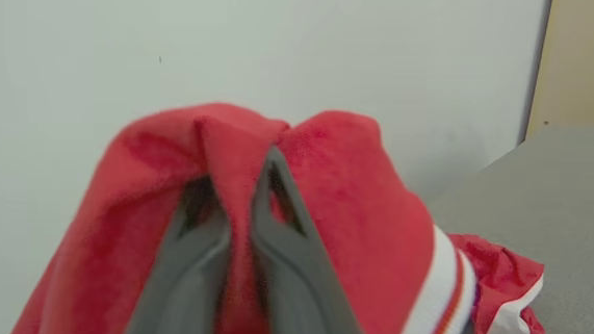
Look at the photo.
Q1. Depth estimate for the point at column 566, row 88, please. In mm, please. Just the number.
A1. 1589

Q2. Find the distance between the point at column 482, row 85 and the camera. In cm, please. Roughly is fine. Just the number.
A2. 145

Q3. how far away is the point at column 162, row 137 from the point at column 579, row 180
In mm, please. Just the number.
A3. 950

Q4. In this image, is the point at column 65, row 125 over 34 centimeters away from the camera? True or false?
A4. true

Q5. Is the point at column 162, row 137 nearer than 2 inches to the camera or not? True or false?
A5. false

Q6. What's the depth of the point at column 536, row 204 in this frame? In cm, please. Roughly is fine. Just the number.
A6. 83

